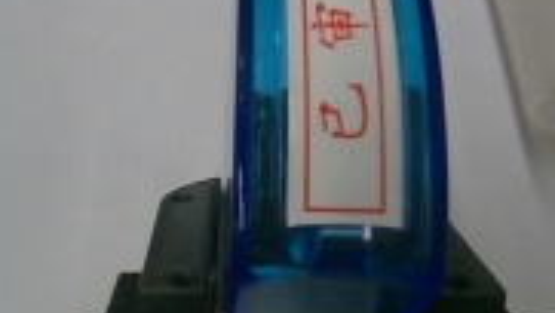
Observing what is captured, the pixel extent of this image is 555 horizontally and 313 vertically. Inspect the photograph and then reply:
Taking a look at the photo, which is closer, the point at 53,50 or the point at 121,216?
the point at 121,216

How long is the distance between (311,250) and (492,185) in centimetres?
15.0

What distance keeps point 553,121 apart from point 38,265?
5.67 inches

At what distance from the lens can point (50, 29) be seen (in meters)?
0.221

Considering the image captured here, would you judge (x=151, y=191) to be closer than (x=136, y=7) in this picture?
Yes

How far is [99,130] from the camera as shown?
0.666ft

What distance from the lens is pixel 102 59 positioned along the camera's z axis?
216mm

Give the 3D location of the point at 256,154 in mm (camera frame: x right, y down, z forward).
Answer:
(-2, 0, 66)

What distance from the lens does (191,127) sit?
0.675 feet

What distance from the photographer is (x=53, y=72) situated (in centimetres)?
21.3

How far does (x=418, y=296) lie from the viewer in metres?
0.069

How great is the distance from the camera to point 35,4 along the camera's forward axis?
22.7 centimetres

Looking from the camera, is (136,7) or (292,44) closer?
(292,44)

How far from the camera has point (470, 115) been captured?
21.5cm

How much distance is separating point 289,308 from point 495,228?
0.458ft

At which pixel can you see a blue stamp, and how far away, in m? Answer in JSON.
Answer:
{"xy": [335, 142], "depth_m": 0.065}

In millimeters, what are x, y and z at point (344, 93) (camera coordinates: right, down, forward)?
(6, -6, 66)
